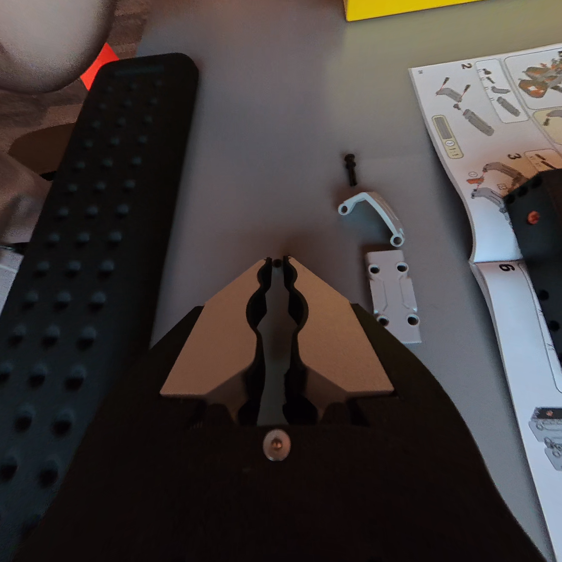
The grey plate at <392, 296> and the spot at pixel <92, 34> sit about 35 cm from each other.
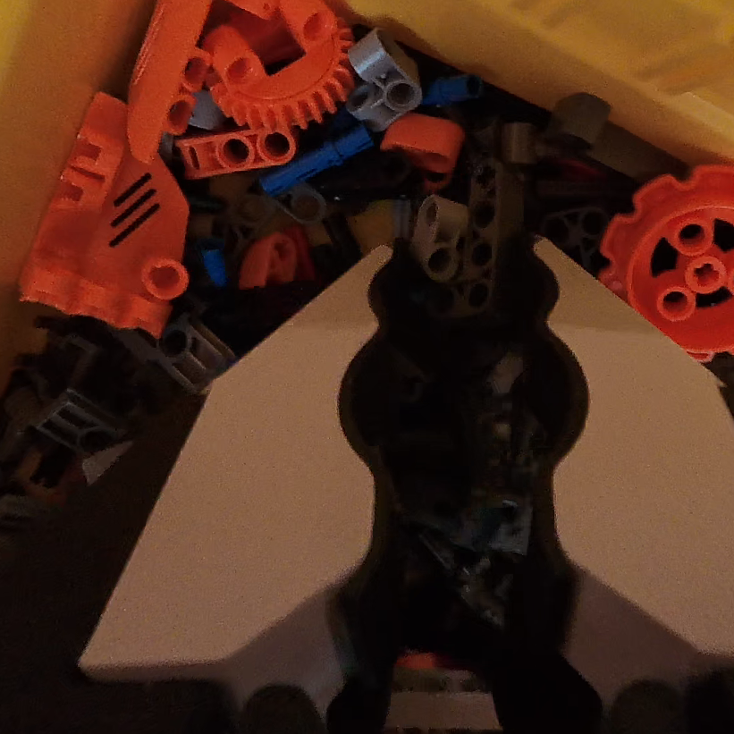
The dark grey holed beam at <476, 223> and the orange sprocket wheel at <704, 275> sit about 5 cm from each other.
